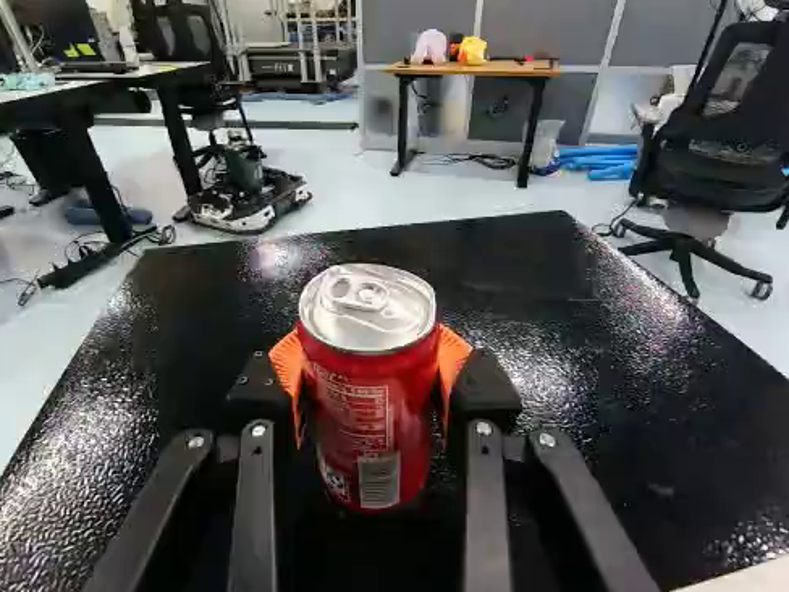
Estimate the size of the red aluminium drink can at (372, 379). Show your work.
Actual size ≈ 11.0 cm
Opposite edges: (360, 264), (386, 507)
Size in the image = sqrt((386 - 360)^2 + (507 - 264)^2) = 244 px
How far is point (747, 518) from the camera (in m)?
0.174
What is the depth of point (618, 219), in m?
2.150
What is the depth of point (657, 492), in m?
0.187
